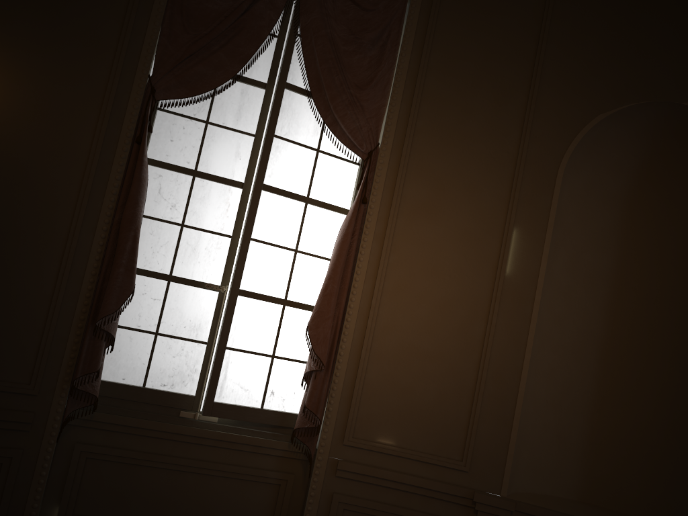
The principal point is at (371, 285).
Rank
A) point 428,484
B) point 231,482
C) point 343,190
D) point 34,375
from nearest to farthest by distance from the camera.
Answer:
point 34,375 → point 428,484 → point 231,482 → point 343,190

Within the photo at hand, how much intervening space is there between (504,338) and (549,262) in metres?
0.52

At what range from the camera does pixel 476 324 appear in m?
3.32

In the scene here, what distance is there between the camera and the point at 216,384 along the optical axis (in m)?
3.29

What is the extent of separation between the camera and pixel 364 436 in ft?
10.8

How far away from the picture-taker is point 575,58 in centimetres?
343

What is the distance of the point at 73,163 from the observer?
9.78 feet

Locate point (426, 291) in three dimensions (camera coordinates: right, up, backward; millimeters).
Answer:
(314, -36, -3370)

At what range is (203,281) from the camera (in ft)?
11.2

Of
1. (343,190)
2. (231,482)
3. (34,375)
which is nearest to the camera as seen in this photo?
(34,375)

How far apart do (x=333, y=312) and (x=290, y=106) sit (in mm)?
1255

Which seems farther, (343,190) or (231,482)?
(343,190)

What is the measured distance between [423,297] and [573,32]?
1766 mm

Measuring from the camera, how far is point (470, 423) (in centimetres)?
324

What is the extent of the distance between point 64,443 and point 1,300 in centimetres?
87

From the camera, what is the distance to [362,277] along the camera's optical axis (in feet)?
11.1

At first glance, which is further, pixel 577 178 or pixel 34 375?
pixel 577 178

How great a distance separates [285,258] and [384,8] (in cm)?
159

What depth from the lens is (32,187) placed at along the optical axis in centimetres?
289

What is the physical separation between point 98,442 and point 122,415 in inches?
7.5

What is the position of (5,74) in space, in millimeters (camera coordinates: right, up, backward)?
(-1732, 995, -2816)

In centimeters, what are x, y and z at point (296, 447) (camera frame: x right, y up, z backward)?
(-42, -91, -337)

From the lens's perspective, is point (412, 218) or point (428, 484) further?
point (412, 218)
